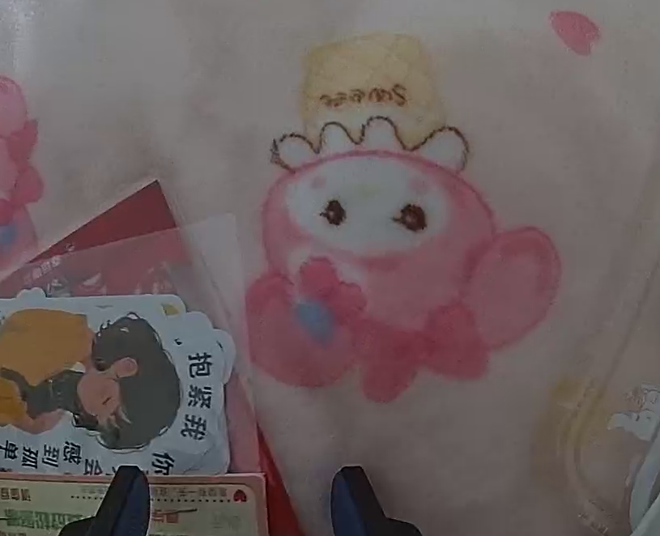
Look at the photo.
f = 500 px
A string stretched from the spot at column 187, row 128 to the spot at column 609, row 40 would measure 13 centimeters.
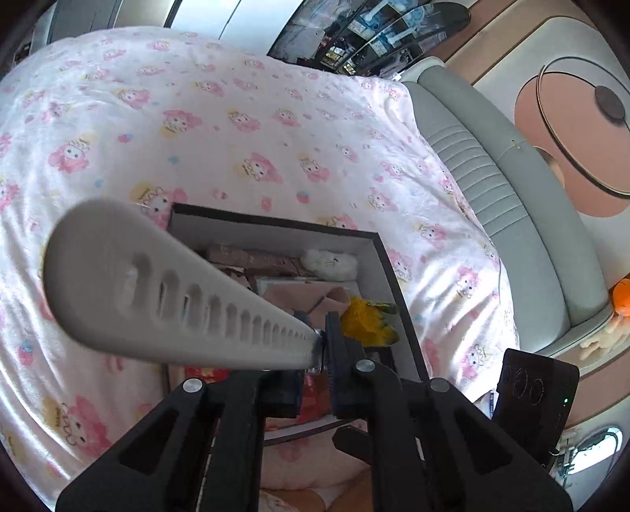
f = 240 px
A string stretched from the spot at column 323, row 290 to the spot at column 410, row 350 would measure 15 centimeters.
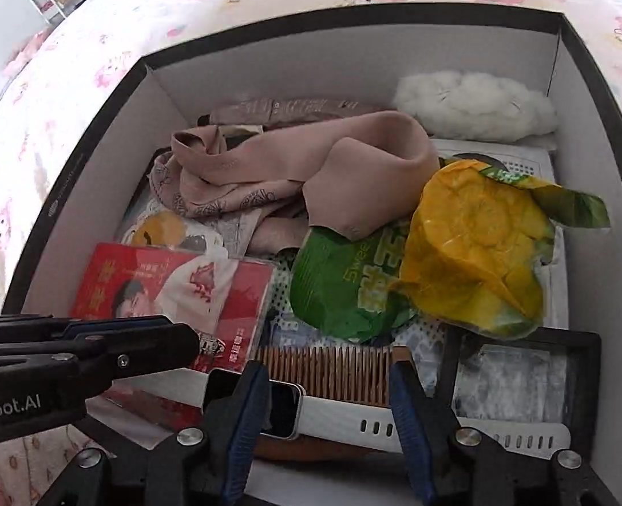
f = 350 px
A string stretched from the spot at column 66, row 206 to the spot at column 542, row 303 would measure 26 centimeters.
